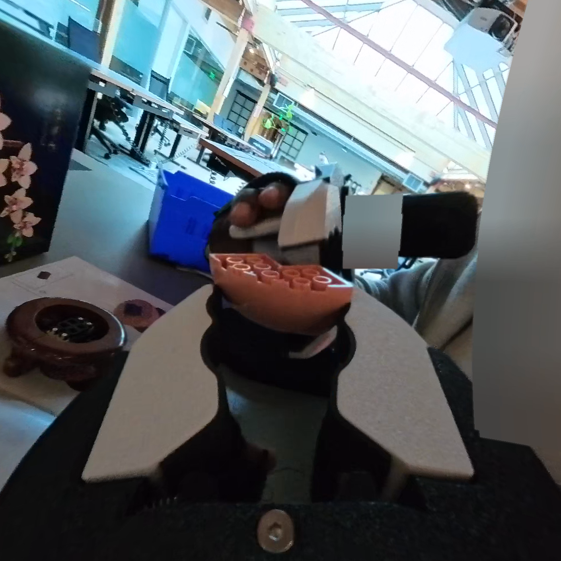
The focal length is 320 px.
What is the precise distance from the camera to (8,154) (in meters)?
0.25

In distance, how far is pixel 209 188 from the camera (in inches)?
24.93

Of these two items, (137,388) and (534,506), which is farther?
(137,388)

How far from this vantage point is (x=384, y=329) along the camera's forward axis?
0.10m

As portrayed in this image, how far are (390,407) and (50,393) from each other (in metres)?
0.23

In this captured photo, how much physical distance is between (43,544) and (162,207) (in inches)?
16.64

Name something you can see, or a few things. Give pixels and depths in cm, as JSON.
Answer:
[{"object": "dark brown round stand", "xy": [64, 344], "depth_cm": 21.8}, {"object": "salmon-orange studded brick", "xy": [283, 290], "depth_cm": 10.8}, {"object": "bright blue bin", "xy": [184, 216], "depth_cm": 44.4}]

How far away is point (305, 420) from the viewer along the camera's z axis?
0.32 meters

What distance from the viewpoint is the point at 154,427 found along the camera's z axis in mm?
67

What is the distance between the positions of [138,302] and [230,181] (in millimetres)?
2628

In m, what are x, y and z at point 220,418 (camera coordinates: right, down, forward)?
(-0.014, 0.032, 0.070)

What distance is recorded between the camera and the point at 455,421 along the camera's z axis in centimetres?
6.9

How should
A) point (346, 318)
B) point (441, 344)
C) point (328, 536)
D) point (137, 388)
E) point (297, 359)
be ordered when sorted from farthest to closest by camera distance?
1. point (297, 359)
2. point (441, 344)
3. point (346, 318)
4. point (137, 388)
5. point (328, 536)

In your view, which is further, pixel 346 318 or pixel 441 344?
pixel 441 344

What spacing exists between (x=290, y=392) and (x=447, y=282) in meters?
0.20

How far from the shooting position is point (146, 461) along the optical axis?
60mm

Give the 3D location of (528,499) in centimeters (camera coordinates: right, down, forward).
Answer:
(4.4, 3.9, 5.4)

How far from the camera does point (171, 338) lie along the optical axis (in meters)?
0.10
